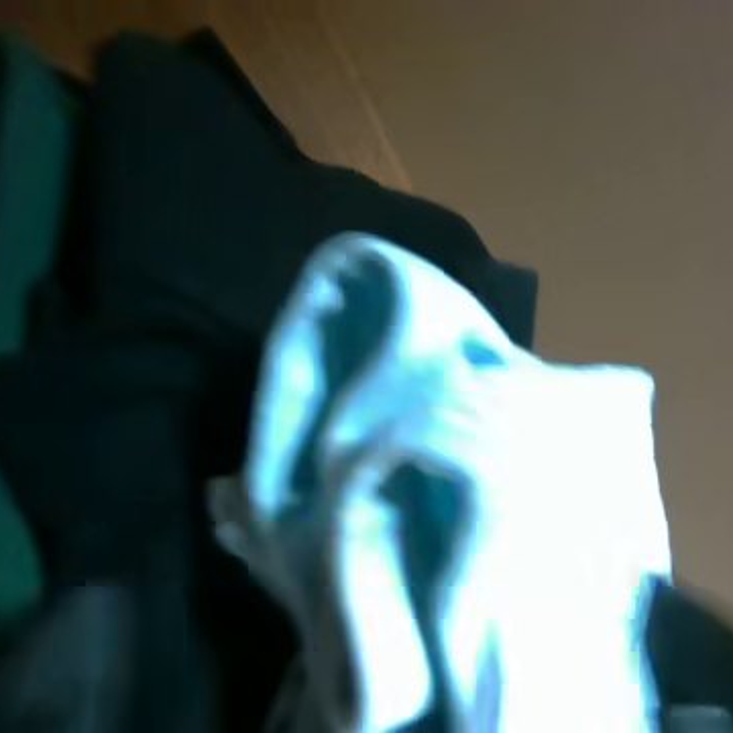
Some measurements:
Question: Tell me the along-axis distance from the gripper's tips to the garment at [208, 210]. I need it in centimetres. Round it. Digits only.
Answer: 8

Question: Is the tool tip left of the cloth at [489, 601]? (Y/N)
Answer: Y

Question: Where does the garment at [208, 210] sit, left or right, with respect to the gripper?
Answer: left

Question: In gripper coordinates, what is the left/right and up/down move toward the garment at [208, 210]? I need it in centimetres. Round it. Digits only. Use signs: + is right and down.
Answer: (-4, -4)

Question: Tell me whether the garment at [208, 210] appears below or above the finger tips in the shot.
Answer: above

